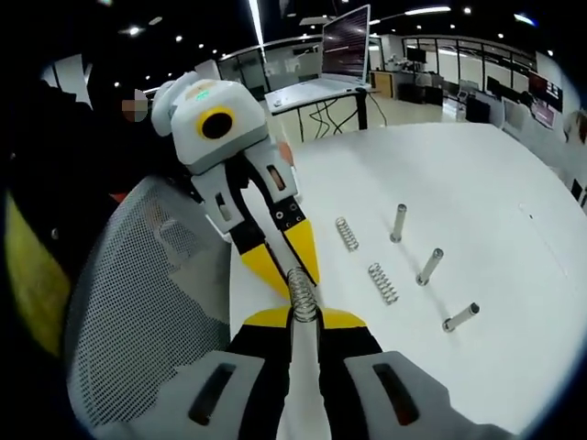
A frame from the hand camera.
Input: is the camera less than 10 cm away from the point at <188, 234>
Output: no
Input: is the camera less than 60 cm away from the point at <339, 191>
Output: yes
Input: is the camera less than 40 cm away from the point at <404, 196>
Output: yes
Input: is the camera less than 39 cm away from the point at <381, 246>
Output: yes
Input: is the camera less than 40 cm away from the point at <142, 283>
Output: yes
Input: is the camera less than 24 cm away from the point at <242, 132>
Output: yes
